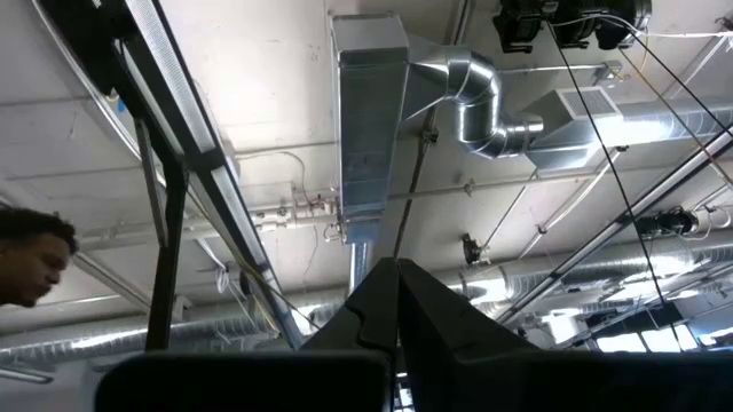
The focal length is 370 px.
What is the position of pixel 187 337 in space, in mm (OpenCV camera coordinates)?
(-1883, 1382, 3984)

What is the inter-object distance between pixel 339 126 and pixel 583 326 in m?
4.817

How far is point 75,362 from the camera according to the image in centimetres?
396.1

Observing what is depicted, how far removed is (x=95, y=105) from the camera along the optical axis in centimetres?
208.9

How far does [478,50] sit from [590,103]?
2.502ft

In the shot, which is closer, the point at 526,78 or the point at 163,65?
the point at 163,65

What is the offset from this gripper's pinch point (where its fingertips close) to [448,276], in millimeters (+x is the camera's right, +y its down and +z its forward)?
(964, 758, 4147)

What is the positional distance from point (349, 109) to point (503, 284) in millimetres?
3155

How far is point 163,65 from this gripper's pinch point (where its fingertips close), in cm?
123.8

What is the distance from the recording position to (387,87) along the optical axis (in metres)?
1.843

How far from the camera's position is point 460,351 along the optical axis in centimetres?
5.8

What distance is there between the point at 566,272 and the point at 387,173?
2821mm

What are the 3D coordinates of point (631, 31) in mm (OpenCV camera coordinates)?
(1354, -891, 1861)

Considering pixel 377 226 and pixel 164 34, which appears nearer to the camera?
pixel 164 34

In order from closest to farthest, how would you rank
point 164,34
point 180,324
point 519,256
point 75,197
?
point 164,34 < point 75,197 < point 180,324 < point 519,256

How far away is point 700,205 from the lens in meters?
3.788

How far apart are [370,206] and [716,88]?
249.1 cm

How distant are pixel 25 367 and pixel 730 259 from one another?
7.822m

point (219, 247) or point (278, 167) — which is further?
point (219, 247)

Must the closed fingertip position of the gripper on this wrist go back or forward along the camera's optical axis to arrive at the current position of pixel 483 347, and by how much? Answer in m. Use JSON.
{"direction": "back", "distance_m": 0.051}

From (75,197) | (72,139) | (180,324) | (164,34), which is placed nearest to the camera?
(164,34)

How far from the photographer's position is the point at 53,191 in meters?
2.518

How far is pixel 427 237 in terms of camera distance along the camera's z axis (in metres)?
3.720

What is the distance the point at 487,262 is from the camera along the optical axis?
4214mm

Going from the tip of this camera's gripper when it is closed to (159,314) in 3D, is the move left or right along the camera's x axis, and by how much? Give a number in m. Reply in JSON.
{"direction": "left", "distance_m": 0.428}

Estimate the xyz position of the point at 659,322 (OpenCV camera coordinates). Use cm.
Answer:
(410.9, 158.0, 512.5)

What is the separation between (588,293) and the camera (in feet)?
15.155
